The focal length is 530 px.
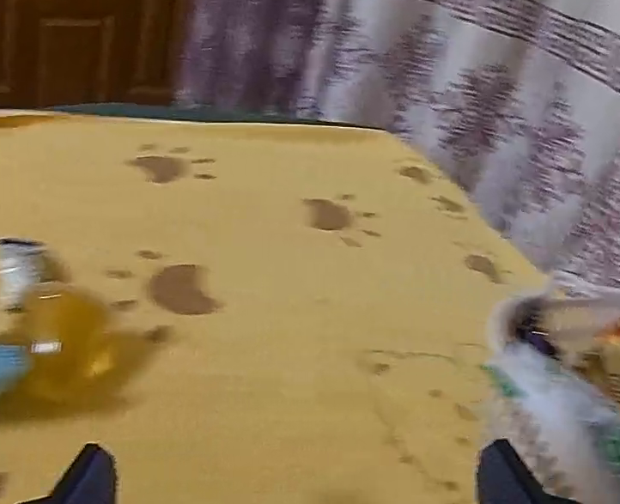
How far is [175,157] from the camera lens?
407 millimetres

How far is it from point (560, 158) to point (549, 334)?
29.0cm

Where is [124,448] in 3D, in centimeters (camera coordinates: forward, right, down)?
(19.7, -7.7, 8.0)

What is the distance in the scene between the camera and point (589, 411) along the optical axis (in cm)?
15.6

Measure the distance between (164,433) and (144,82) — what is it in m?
1.214

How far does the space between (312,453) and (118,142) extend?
30.5 cm

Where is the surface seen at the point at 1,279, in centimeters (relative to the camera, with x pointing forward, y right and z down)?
(25.2, -16.7, 1.1)

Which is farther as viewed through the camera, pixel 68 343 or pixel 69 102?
pixel 69 102

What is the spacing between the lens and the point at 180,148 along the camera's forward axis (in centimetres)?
42.3

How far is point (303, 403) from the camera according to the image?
243 millimetres

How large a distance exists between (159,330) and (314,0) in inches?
30.63

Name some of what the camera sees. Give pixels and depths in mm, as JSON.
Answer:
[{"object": "yellow bottle", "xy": [62, 327], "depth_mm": 204}]

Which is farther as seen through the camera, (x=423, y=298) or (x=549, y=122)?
(x=549, y=122)

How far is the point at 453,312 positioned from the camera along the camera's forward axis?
0.333m

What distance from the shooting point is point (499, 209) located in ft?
1.901

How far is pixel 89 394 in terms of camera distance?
0.214m

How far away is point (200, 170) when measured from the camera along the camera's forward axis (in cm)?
39.9

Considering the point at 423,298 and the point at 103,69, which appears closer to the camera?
the point at 423,298
